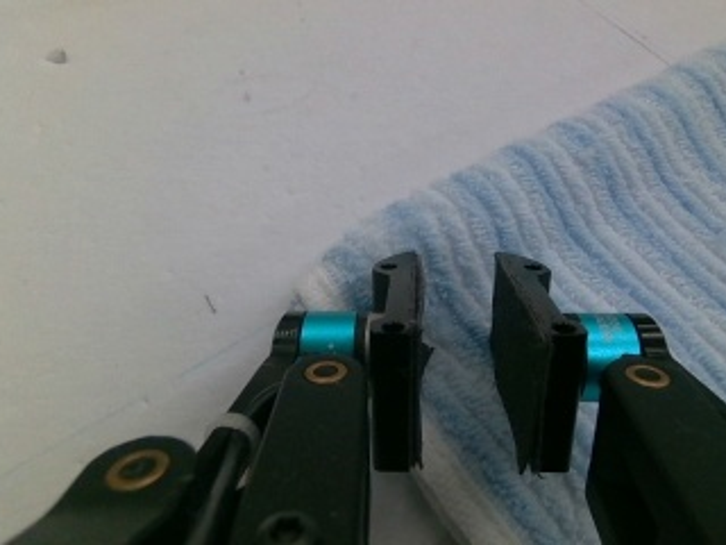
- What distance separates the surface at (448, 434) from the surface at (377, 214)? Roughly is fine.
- Around 45 mm.
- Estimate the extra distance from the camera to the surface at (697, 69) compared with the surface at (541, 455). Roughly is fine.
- Around 73 mm.
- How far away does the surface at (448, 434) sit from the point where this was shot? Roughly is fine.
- Around 88 mm.
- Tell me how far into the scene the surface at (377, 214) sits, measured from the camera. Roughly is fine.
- Around 102 mm.
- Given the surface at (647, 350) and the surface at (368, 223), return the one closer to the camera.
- The surface at (647, 350).
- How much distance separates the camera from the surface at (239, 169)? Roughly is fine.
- Around 139 mm.
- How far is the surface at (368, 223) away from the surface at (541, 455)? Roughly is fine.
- Around 54 mm.
